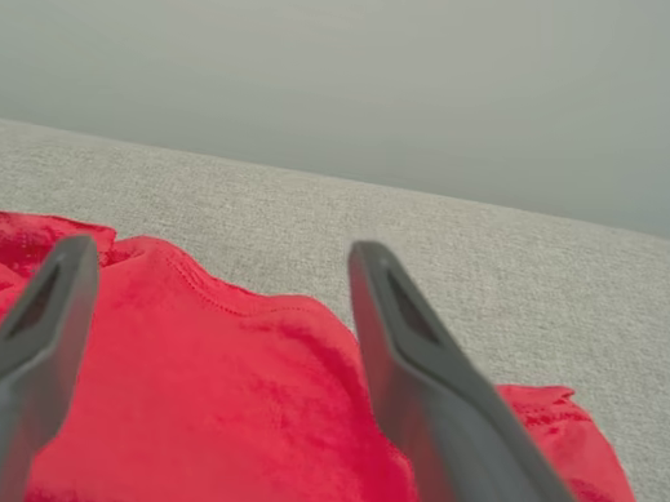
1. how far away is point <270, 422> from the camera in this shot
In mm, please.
It's 241 mm away.
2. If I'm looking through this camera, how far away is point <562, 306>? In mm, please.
The camera is 357 mm from point <562, 306>.
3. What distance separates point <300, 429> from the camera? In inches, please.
Depth: 9.6 in.
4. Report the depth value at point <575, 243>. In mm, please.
Maybe 421 mm.
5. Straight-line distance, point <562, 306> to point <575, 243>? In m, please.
About 0.077 m apart.
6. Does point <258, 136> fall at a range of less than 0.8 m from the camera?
Yes
